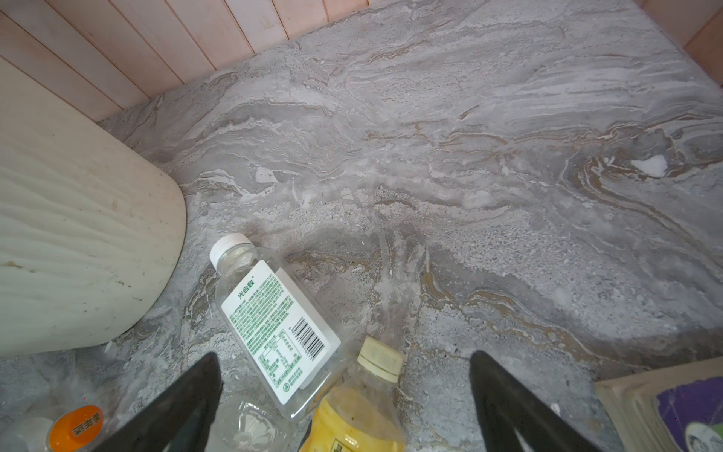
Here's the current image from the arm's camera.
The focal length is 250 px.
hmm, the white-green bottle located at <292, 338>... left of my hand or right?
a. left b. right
a
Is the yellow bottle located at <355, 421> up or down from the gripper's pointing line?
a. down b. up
a
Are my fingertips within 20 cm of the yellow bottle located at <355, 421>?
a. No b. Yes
b
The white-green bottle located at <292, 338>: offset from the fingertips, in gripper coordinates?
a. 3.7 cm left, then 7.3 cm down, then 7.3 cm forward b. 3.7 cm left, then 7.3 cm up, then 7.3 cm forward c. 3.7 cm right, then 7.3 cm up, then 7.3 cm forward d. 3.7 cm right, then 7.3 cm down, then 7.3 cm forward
a
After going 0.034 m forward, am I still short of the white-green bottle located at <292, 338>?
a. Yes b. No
a
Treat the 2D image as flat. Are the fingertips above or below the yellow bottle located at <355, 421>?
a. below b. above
b
